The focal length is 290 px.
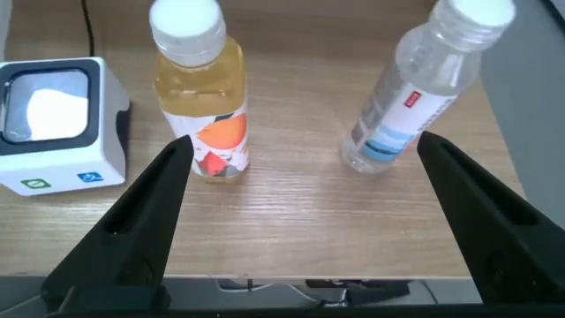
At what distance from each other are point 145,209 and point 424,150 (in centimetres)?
10.7

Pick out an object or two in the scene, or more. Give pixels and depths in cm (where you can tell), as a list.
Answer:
- white scanner box [55, 124]: 26.4 cm
- clear water bottle [422, 85]
- yellow juice bottle [200, 99]: 18.7 cm

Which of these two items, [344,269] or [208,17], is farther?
[344,269]

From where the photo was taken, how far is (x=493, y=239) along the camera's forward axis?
0.081 metres

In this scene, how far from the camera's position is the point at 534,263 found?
0.068m

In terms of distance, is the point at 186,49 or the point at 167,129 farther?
the point at 167,129

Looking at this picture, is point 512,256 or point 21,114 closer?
point 512,256

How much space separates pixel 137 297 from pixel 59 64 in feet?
1.048

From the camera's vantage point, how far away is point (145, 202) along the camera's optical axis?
0.088m

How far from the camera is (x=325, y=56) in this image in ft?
1.353

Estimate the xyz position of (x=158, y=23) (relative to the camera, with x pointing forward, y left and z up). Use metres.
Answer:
(0.155, 0.066, 0.072)

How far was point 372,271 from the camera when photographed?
0.982ft

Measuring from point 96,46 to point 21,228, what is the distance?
0.765 ft

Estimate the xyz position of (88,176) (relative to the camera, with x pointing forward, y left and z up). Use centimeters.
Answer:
(27.8, 18.6, -1.8)

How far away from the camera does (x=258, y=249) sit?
0.981 ft

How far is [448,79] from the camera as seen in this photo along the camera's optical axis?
188 millimetres

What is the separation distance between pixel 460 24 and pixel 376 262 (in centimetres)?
23.4

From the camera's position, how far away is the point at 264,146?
1.138 ft
